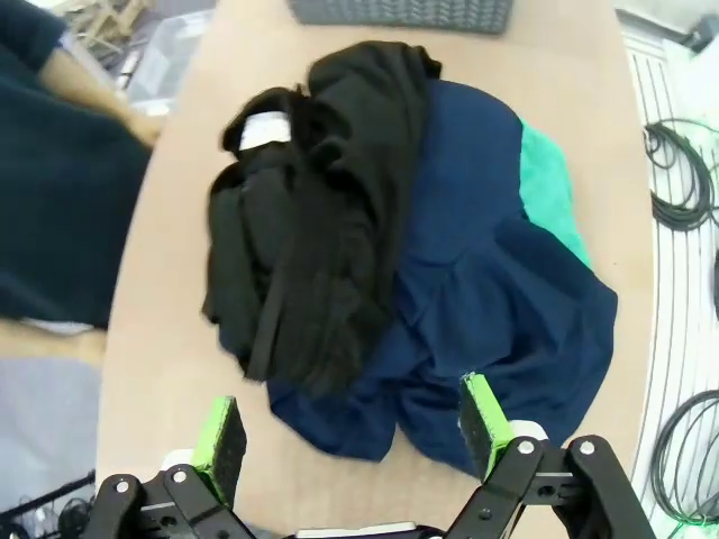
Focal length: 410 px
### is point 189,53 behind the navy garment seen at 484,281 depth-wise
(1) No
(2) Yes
2

